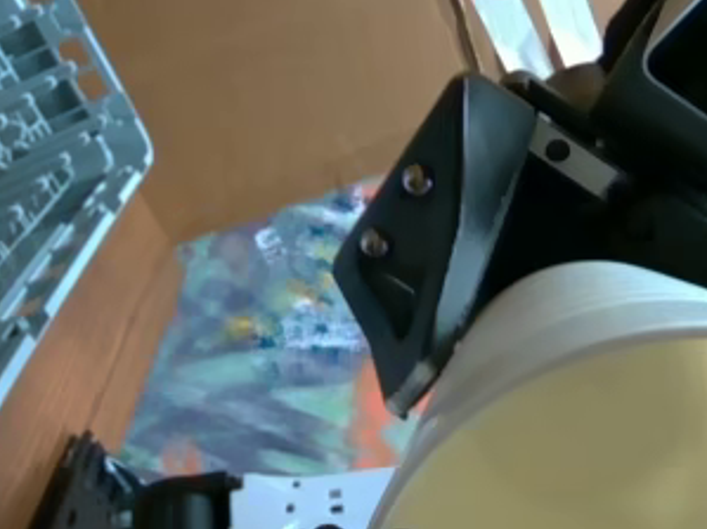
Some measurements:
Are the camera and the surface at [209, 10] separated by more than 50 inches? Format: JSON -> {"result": false}
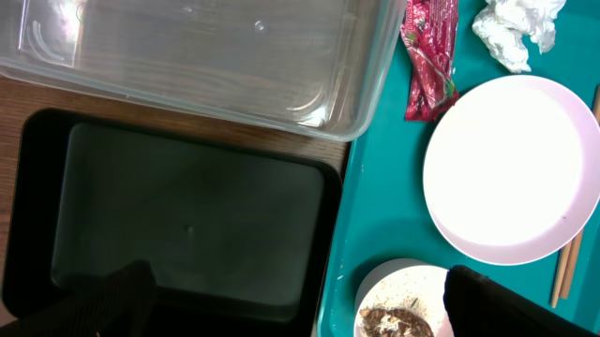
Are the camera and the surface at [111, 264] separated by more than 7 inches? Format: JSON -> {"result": true}
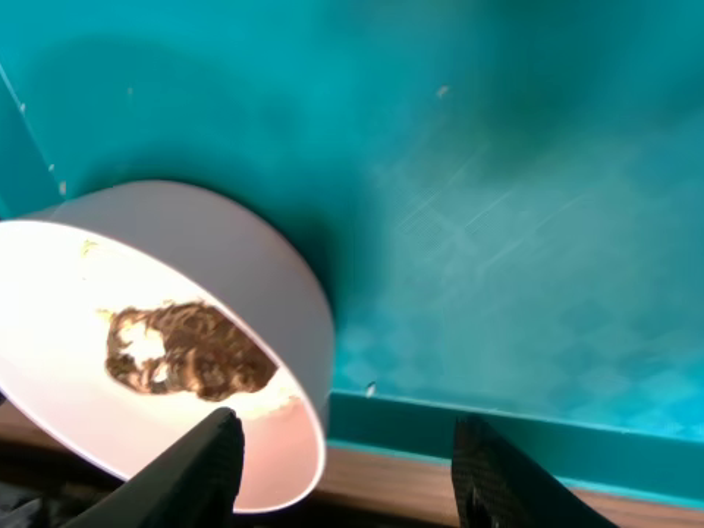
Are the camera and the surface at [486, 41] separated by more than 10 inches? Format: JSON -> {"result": false}
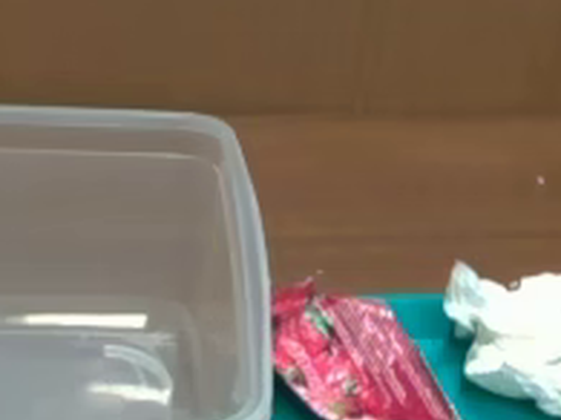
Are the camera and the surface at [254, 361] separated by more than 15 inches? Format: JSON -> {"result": false}
